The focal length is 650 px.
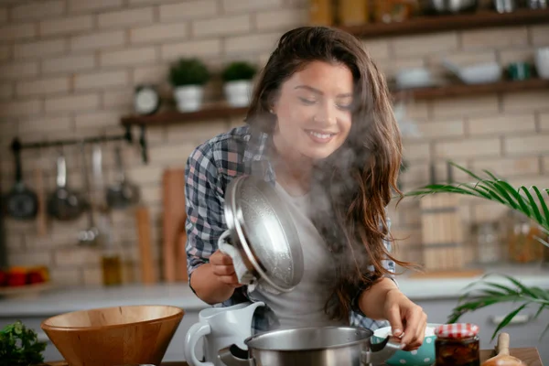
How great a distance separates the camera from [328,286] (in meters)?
1.47

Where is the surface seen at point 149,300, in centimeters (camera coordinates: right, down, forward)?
(-48, 45, 248)

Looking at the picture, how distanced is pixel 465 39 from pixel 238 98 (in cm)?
104

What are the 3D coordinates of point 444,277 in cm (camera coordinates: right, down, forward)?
(64, 36, 243)

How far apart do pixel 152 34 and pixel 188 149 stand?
587 mm

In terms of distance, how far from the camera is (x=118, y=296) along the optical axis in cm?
263

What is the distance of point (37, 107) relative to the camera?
128 inches

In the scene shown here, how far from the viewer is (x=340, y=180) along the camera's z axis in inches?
59.9

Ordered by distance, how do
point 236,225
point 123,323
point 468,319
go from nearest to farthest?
point 236,225
point 123,323
point 468,319

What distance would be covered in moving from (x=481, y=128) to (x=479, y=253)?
55cm

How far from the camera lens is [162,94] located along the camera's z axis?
313 centimetres

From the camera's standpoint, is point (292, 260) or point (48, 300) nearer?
point (292, 260)

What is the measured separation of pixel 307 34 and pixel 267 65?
0.12 metres

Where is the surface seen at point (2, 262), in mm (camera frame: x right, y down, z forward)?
(-1361, 396, 3234)

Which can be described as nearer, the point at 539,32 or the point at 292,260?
the point at 292,260

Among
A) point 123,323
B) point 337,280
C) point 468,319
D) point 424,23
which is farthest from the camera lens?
point 424,23

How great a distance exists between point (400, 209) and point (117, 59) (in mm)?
1542

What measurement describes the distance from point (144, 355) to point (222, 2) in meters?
2.22

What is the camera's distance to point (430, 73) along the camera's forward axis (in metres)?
2.83

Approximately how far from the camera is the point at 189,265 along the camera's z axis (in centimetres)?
145

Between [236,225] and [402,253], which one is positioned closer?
[236,225]

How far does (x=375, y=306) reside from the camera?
4.30ft

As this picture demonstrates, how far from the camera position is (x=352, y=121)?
141cm
